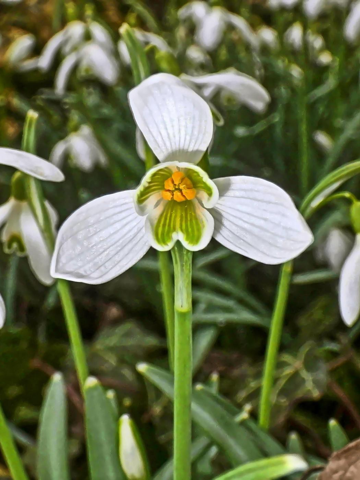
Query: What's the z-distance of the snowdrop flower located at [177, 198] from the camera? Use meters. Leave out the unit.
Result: 0.097
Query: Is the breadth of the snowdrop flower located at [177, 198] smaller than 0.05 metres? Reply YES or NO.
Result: YES.
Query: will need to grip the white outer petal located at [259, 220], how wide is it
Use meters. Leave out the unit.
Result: 0.010
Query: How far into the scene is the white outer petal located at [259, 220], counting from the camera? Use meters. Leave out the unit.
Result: 0.097
